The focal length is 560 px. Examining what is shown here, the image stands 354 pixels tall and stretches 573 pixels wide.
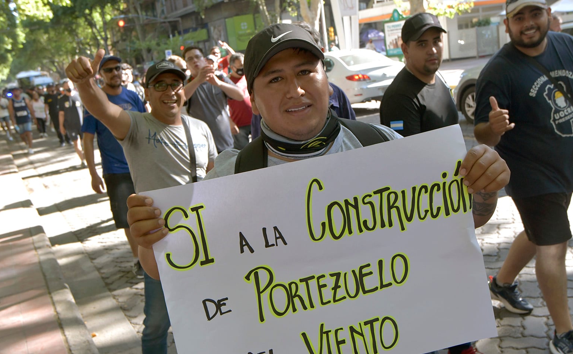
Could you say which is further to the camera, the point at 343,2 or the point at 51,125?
the point at 51,125

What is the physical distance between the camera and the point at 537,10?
3.14 m

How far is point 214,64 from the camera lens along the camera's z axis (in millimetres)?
7185

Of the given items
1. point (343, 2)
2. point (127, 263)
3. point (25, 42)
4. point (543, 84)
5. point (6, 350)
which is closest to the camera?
point (543, 84)

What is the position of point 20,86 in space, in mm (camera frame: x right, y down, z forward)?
(-29739, -10175, 63167)

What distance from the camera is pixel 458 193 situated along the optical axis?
182 centimetres

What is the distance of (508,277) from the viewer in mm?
3866

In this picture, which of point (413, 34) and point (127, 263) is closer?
point (413, 34)

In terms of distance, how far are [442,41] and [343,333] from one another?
2.36 m

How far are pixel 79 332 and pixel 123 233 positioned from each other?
3.53m

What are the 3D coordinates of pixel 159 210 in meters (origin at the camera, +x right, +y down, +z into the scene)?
(-0.39, 0.10, 1.72)

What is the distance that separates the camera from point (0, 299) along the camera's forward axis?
17.2ft

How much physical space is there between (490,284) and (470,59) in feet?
98.1

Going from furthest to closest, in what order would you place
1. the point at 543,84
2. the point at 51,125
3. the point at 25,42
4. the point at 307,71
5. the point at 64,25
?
1. the point at 25,42
2. the point at 64,25
3. the point at 51,125
4. the point at 543,84
5. the point at 307,71

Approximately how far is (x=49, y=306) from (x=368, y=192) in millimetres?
3986

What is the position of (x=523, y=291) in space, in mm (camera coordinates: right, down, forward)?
(1818, 878, 4284)

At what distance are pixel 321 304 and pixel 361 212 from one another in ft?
1.05

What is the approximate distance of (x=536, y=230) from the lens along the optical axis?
10.7 feet

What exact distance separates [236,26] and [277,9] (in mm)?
14000

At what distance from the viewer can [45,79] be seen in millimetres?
61195

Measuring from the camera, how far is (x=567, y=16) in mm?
27449

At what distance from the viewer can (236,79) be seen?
793 centimetres

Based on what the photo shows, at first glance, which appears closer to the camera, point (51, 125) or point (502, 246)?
point (502, 246)
